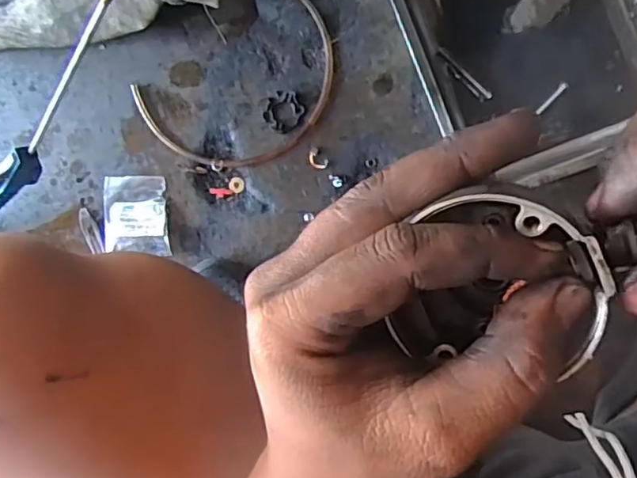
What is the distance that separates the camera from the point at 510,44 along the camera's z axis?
0.643 m

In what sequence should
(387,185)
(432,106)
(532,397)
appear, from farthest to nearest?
1. (432,106)
2. (387,185)
3. (532,397)

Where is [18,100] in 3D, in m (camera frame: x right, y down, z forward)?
(-0.347, -0.160, 0.664)

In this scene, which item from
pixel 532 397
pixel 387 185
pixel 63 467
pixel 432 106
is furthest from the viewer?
pixel 432 106

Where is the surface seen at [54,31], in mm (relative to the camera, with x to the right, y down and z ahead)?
(-298, -235, 652)

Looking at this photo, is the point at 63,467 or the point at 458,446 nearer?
the point at 458,446

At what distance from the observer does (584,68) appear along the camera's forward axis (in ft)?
2.061

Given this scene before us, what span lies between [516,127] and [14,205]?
2.102 ft

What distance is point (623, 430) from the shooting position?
40.7 centimetres

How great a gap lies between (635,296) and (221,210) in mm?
525

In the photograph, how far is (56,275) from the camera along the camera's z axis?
251mm

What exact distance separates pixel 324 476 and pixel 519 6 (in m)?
0.590

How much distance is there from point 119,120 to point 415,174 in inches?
21.61

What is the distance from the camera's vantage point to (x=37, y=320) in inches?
9.30

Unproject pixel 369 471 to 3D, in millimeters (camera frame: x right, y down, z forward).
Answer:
(14, 67, 174)

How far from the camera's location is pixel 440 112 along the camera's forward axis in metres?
0.607

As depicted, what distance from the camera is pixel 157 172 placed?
65.3 cm

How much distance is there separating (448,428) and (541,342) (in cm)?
3.4

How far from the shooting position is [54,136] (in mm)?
661

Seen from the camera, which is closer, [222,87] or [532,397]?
[532,397]

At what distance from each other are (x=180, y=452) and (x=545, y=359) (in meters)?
0.168

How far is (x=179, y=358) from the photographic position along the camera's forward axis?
0.270 metres
